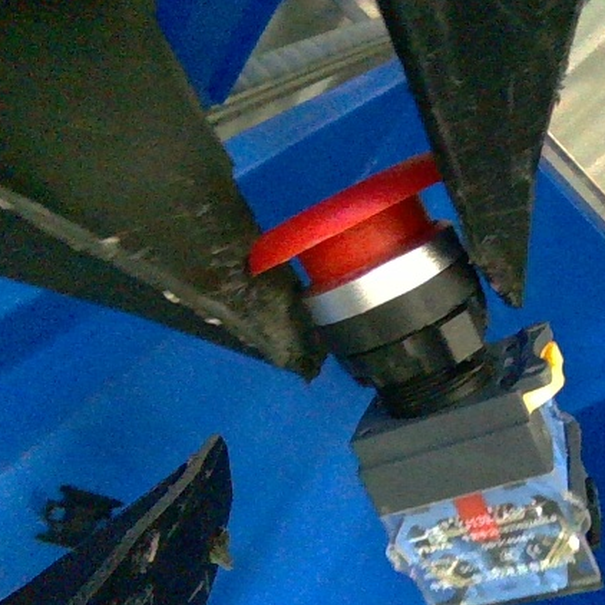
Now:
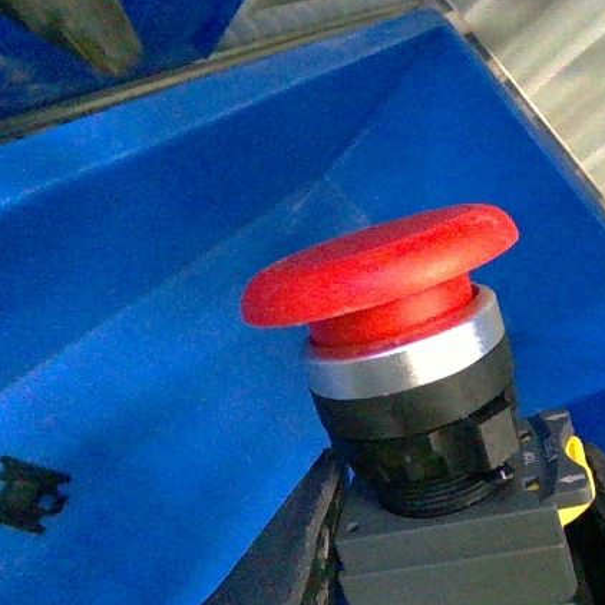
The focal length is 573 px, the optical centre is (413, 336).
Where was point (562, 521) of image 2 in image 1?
moved
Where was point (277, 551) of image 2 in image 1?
on the gripper
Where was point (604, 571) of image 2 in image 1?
on the gripper
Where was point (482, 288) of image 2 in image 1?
moved
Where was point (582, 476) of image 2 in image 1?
on the gripper
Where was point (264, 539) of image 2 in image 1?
on the gripper
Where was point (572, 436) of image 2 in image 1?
on the gripper
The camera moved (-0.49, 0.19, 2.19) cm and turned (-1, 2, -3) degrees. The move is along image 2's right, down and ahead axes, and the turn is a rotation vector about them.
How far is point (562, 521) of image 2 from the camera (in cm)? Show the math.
Same point in image 1: it moved, so can't triangulate
Depth by eye ≈ 7.4 cm
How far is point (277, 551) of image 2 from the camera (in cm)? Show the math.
Same point in image 1: it moves with the camera, so can't triangulate
Depth by eye ≈ 7.0 cm
